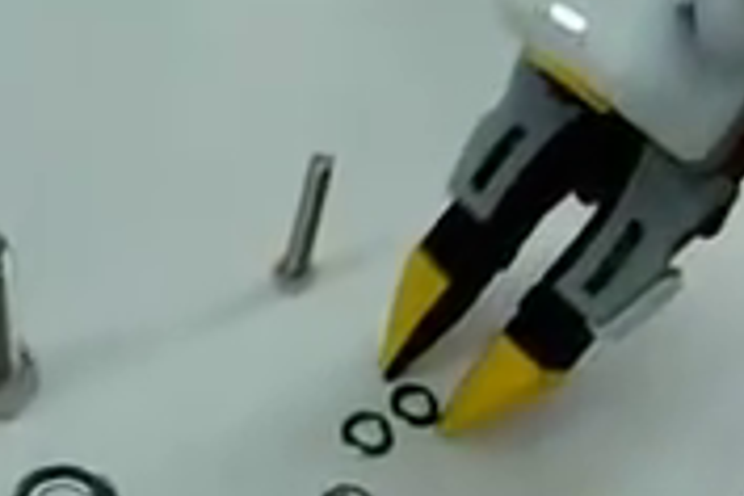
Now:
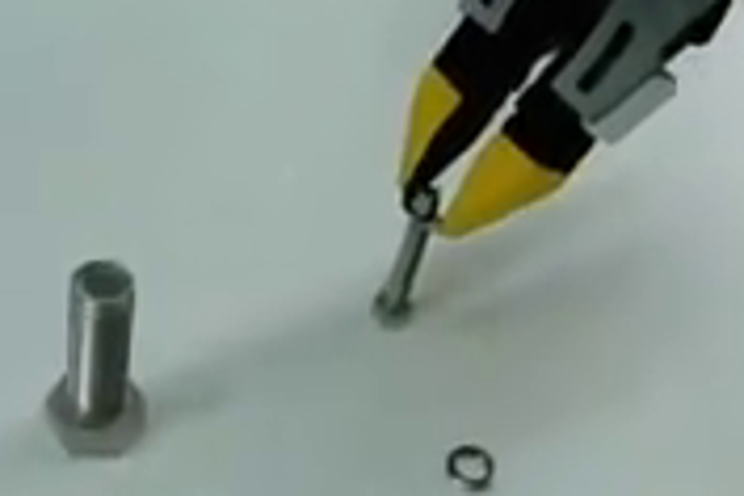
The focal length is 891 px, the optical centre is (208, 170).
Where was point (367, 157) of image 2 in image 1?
[285, 125]
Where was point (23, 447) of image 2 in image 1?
out of view
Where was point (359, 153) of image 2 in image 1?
[277, 121]
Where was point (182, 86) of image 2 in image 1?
[104, 58]
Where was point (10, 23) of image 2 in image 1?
out of view
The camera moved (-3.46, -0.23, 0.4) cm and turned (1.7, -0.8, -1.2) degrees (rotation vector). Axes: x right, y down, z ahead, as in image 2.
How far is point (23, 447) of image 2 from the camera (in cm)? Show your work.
In image 1: out of view, so can't triangulate
Depth by eye ≈ 28.0 cm
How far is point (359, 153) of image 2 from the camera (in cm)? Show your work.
In image 1: (277, 121)
Lens distortion: small
With the camera's turn undone = (277, 121) rotated by (-1.7, 0.8, 1.2) degrees = (290, 149)
Parallax in x = 290 - 359 = -69 px
Pixels from centre = 290 - 208 = 82 px
Depth = (focal length · move right - pixels from centre · move ahead) / parallax = (891 · (-3.46) - 82 · 0.4) / (-69) = (-3082.86 - 32.8) / (-69) = -3115.66 / (-69) = 45.2 cm
